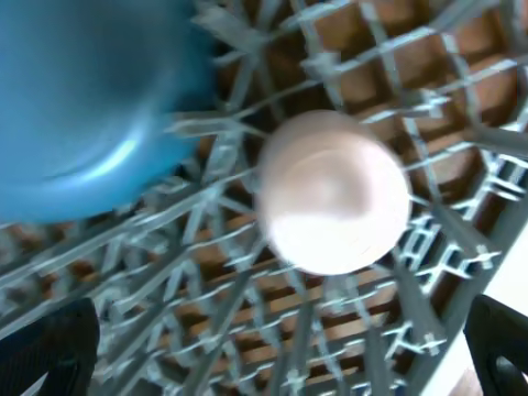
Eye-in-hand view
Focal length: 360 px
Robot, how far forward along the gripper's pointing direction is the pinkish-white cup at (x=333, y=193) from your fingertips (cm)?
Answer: ~5 cm
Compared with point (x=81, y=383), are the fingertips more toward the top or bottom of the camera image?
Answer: Top
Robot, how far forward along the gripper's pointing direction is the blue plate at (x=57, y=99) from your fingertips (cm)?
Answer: ~10 cm
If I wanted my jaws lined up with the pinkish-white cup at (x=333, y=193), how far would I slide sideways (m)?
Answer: Right 0.02 m
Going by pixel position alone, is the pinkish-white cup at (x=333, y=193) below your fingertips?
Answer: No
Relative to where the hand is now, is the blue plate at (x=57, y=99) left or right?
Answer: Left
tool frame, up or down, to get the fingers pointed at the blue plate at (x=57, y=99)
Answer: Up
